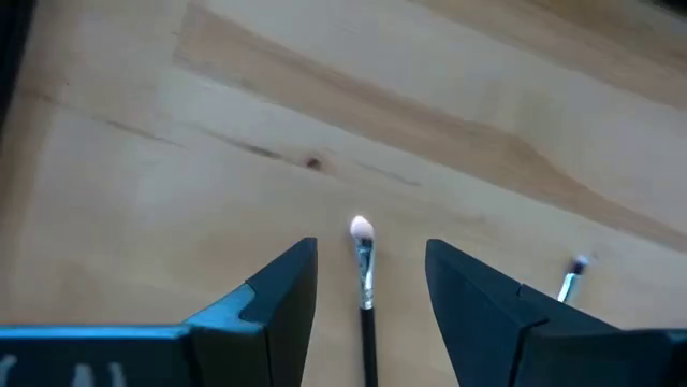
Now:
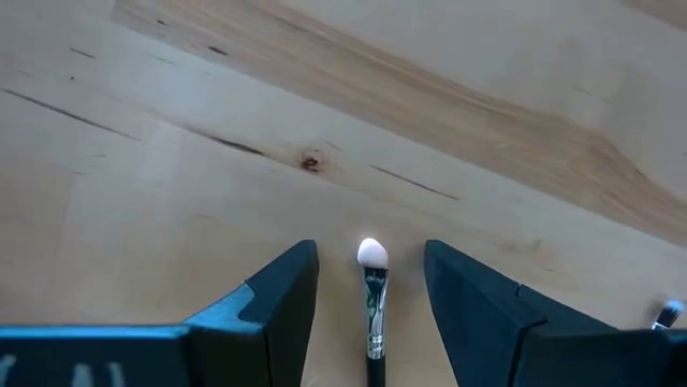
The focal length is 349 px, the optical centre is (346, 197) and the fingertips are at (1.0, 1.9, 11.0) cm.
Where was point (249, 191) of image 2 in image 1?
[270, 184]
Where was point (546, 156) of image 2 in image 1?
[482, 154]
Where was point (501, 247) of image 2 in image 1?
[457, 221]
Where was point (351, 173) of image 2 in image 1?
[342, 169]
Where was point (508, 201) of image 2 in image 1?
[457, 187]
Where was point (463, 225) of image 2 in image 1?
[426, 205]
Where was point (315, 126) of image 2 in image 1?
[316, 137]
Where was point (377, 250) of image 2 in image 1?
[365, 225]
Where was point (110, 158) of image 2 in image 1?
[164, 162]
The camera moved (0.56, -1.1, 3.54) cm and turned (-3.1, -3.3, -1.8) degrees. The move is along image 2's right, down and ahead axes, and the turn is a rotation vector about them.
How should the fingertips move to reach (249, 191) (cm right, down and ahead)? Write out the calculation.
Match in image 1: (270, 184)
Lens distortion: small
With the camera's turn undone = (270, 184) rotated by (3.1, 3.3, 1.8) degrees = (291, 163)
Parallax in x = 291 - 249 = 42 px
Pixels from centre = 291 - 346 = -55 px
Depth = (focal length * move right - pixels from centre * move ahead) / parallax = (349 * 0.56 - (-55) * 3.54) / 42 = (195.44 - (-194.7)) / 42 = 390.14 / 42 = 9.3 cm
Right of the camera = (x - centre x) * depth / focal length = (249 - 346) * 9.3 / 349 = -2.6 cm
Down from the camera = (y - centre y) * depth / focal length = (191 - 197) * 9.3 / 349 = -0.2 cm
Offset = (right, down, depth) - fingertips = (-2.6, -0.2, 9.3) - (1.0, 1.9, 11.0) = (-3.6, -2.1, -1.7) cm
Would the fingertips close on that exact spot? no
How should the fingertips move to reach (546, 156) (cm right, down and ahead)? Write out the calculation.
Match in image 1: (482, 154)
Lens distortion: small
With the camera's turn undone = (482, 154) rotated by (3.1, 3.3, 1.8) degrees = (509, 138)
Parallax in x = 509 - 546 = -37 px
Pixels from centre = 509 - 346 = 163 px
Depth = (focal length * move right - pixels from centre * move ahead) / parallax = (349 * 0.56 - 163 * 3.54) / (-37) = (195.44 - 577.02) / (-37) = -381.58 / (-37) = 10.3 cm
Right of the camera = (x - centre x) * depth / focal length = (546 - 346) * 10.3 / 349 = 5.9 cm
Down from the camera = (y - centre y) * depth / focal length = (156 - 197) * 10.3 / 349 = -1.2 cm
Offset = (right, down, depth) - fingertips = (5.9, -1.2, 10.3) - (1.0, 1.9, 11.0) = (4.9, -3.1, -0.7) cm
Would the fingertips close on that exact spot? no
